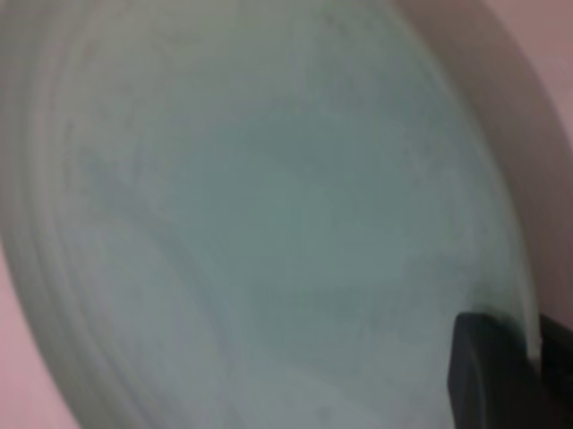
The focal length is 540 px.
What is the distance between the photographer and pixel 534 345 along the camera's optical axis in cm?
11.8

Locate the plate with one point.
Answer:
(269, 206)

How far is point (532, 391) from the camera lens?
0.305ft

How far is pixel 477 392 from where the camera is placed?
95 mm

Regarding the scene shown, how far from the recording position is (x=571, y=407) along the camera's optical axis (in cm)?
10.6

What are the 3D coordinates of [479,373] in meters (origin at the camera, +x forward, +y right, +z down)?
(0.098, 0.035, 0.028)

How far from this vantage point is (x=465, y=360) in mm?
108

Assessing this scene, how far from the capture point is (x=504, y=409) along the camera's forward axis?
8.7cm

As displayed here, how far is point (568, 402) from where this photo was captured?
4.20 inches

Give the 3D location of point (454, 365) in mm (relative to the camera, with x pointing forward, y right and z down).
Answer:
(117, 37, 32)

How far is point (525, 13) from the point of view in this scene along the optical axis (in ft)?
0.394
